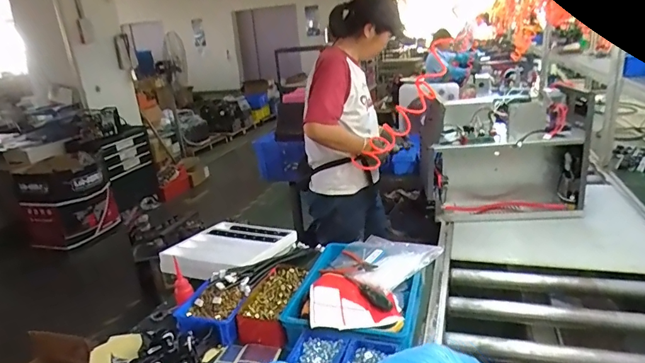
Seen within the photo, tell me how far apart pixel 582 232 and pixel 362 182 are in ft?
2.474

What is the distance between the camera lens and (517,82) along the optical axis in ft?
8.183

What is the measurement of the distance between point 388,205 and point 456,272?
3.843 ft

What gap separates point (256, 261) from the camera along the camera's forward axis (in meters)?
1.179

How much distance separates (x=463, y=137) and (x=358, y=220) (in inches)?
20.67

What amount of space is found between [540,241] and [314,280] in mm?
794

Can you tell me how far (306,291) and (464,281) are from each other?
19.62 inches

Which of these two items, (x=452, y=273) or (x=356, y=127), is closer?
(x=452, y=273)

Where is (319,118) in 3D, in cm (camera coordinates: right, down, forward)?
(-1.2, -21.4, 147.5)

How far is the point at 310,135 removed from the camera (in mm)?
1498

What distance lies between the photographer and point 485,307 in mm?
1086

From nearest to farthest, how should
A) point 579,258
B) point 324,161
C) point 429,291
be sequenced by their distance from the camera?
1. point 429,291
2. point 579,258
3. point 324,161

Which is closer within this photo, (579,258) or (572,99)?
(579,258)

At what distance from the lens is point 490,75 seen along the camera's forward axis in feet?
8.150

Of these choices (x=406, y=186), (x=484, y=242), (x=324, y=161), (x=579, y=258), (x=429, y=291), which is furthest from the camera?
(x=406, y=186)

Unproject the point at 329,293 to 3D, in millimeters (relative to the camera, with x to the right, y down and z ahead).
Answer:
(17, 261, 1003)

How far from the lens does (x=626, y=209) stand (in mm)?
1443

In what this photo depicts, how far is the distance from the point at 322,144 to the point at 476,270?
0.661 m

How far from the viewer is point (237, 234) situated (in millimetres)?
1385

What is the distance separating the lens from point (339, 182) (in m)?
1.643

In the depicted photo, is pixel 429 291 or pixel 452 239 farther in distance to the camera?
pixel 452 239

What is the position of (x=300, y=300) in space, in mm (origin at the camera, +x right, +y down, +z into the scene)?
(-50, 275, 996)

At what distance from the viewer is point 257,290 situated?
1091 mm
